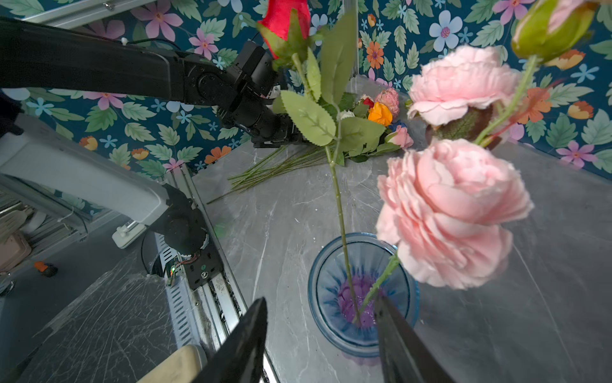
If the only one of the heavy pink bloom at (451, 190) and the vase left unmoved is the one nearest the lens, is the vase left unmoved? -> no
If this image were rotated 180 degrees, on which side of the heavy pink bloom would the vase be, right or left? -> right
Rotate the picture 90 degrees clockwise: which edge, top or bottom, is the heavy pink bloom now closer to? -> bottom
A robot ignoring depth compares the image sizes of the vase and the heavy pink bloom. Would it underestimate or overestimate the true size of the vase relative to the heavy pink bloom? -> underestimate
